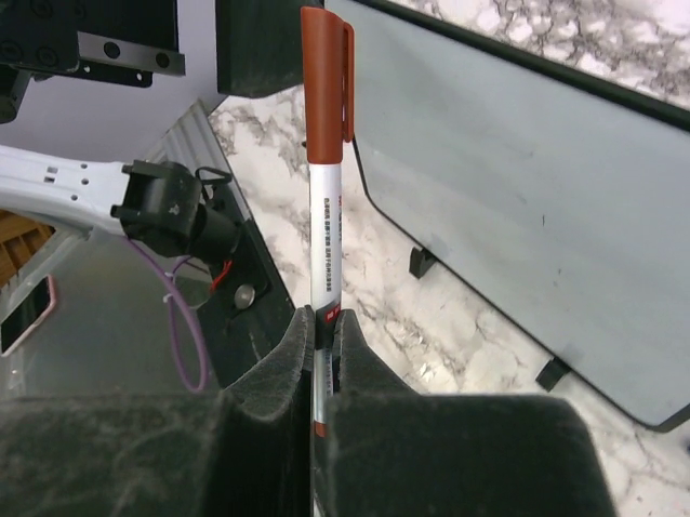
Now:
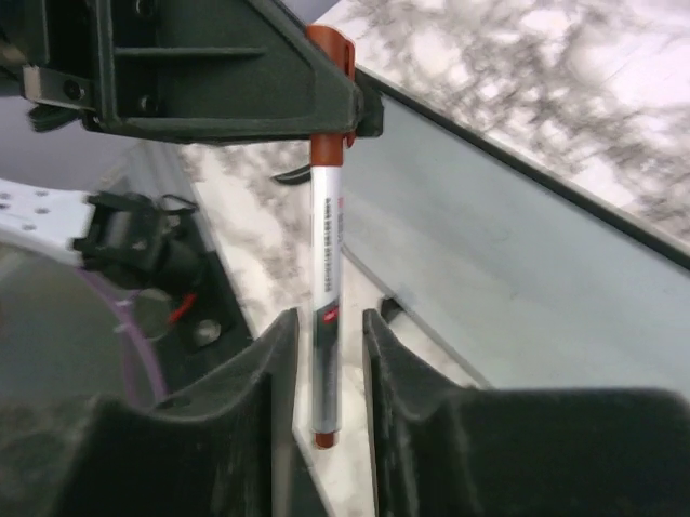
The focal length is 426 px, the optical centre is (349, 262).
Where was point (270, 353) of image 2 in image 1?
on the gripper
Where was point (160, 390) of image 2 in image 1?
[205, 354]
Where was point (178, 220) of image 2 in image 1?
[214, 189]
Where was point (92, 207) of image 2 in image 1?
[128, 176]
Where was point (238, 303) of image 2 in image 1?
[274, 266]
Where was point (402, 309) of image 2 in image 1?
[437, 259]
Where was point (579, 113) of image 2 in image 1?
[623, 41]
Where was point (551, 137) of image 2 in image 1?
[591, 70]
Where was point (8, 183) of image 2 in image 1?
[54, 158]
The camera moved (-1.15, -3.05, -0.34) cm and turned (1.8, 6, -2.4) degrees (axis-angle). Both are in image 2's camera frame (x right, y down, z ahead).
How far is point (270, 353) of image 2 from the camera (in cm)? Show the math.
Match in image 1: it moves with the camera, so can't triangulate
Depth by eye ≈ 10.0 cm
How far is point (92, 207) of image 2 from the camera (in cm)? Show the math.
Match in image 1: (128, 176)
Lens distortion: small
Corrected for the turn = (128, 176) rotated by (-1.8, -6, 2.4) degrees = (73, 174)
Parallax in y = 174 − 207 = -33 px
Pixels from centre = 174 − 262 = -88 px
Depth = (focal length × move down − pixels from centre × move ahead) ÷ parallax = (426 × (-3.05) − (-88) × (-0.34)) ÷ (-33) = (-1299.3 − 29.92) ÷ (-33) = -1329.22 ÷ (-33) = 40.3 cm
